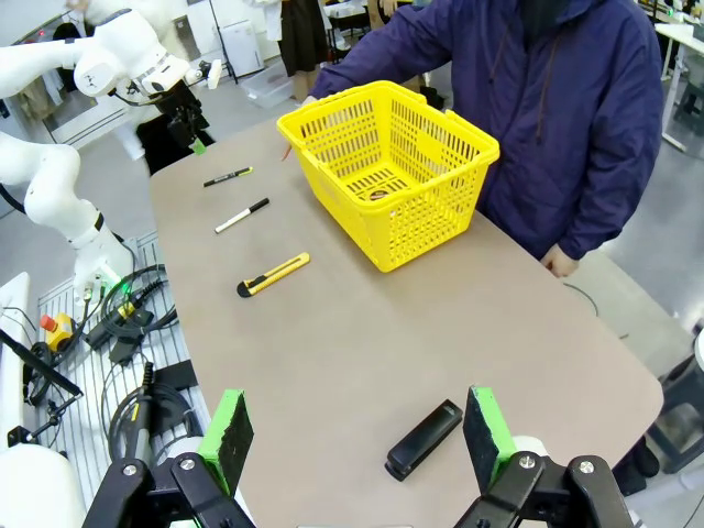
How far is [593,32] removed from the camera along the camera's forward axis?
1.434ft

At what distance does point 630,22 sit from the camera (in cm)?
39.4

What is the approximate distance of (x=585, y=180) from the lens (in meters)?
0.62

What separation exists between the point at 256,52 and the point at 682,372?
14.044ft

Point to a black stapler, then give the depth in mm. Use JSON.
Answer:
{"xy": [424, 439], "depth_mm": 456}

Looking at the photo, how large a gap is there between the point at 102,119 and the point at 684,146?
5447mm

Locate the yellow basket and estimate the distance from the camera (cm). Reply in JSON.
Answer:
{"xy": [385, 165], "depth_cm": 86.8}

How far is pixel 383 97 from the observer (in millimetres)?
773

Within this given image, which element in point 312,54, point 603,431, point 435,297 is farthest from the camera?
point 312,54

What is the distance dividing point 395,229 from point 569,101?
1.148 feet

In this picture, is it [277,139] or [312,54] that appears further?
[312,54]

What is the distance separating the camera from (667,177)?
80.86 inches

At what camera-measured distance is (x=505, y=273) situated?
2.127 feet

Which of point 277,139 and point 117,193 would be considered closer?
point 277,139

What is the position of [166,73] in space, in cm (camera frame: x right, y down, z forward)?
(-32.7, -35.4, 59.0)

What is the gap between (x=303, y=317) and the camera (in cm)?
65.2

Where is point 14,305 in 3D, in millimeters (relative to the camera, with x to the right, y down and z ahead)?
(-1023, 96, 898)

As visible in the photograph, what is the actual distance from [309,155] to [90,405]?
73.8cm

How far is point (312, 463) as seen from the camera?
493mm

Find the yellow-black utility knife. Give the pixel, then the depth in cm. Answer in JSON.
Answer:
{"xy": [273, 276], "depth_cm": 70.6}
